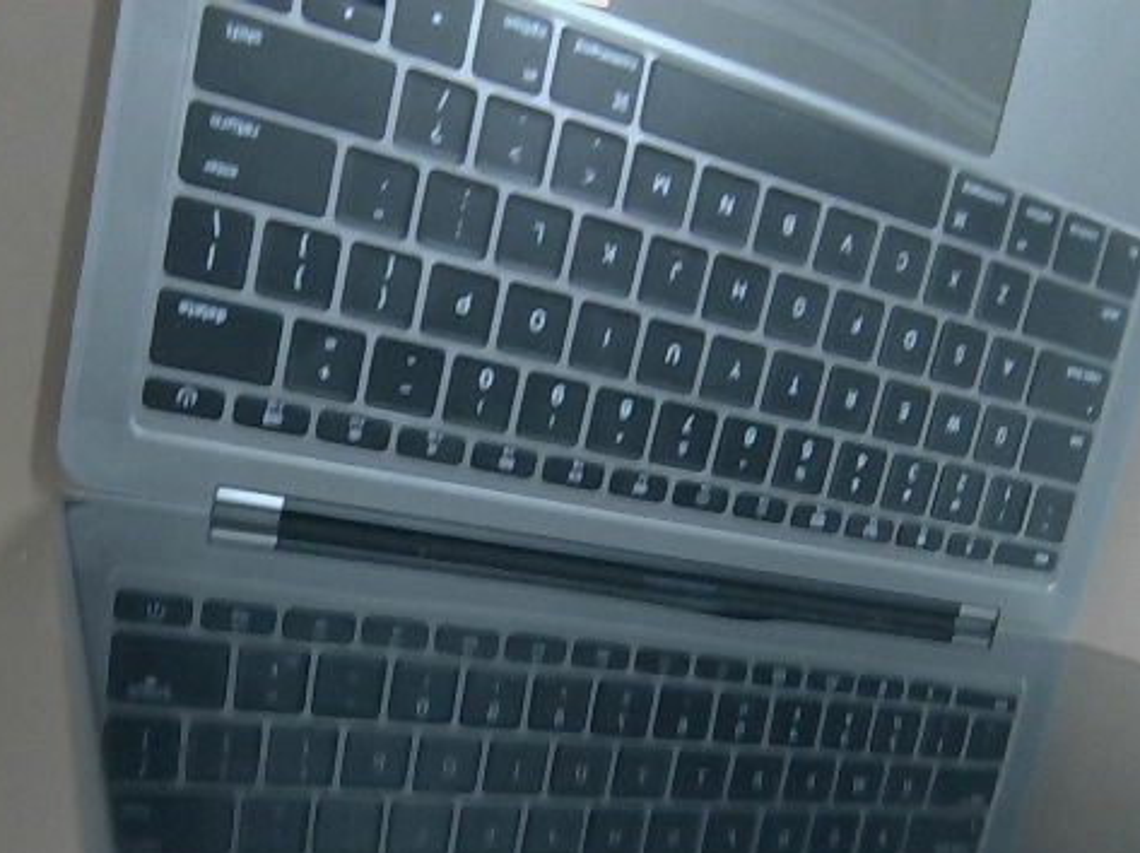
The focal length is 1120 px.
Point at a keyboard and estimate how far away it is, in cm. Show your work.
Location: (615, 316)
Edges: (607, 502), (684, 63)
Apparent size = √((684 − 607)² + (502 − 63)²) = 446 px
Real size ≈ 10.4 cm
Depth = focal length × real size / apparent size = 1120 × 10.4 / 446 = 26.1 cm
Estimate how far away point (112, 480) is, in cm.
23.8
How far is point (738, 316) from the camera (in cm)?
28.1
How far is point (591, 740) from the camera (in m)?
0.170
